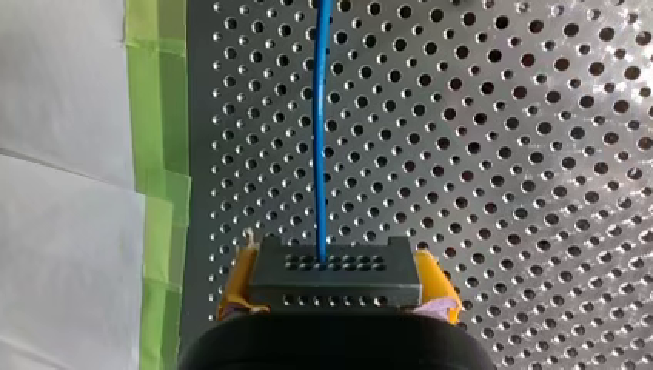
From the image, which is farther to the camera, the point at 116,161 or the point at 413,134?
the point at 116,161

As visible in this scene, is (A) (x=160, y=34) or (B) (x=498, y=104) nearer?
(B) (x=498, y=104)

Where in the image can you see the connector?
(334, 270)

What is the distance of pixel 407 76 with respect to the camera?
0.311 m

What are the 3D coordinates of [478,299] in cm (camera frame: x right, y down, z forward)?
(11.3, 7.7, 35.2)

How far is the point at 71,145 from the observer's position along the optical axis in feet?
1.309

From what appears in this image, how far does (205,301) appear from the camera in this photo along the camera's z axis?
1.366 feet

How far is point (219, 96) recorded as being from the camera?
1.146ft

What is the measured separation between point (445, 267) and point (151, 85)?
0.265m

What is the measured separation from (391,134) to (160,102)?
182 mm

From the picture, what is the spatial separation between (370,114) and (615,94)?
15.2cm

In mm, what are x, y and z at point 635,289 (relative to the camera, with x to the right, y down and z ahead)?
(211, 63, 320)

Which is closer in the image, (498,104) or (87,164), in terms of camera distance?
(498,104)

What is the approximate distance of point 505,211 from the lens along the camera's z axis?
0.324m

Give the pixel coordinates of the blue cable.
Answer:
[319, 116]

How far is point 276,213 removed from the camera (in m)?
0.370

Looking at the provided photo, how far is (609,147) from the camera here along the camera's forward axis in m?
0.295

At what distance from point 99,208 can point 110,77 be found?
11.9 centimetres

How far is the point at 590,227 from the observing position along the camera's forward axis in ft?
1.029
